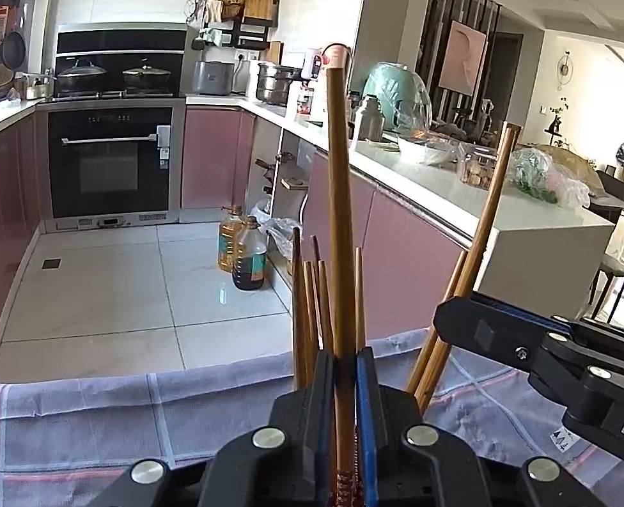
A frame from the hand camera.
camera-to-point at (185, 6) distance ... 2.2 m.
range delta the point at (156, 213) minus the point at (476, 466) ... 2.2 m.
closer to viewer the point at (440, 150) vs the point at (495, 34) ... The point at (440, 150).
viewer distance to the point at (139, 229) ... 2.2 m.
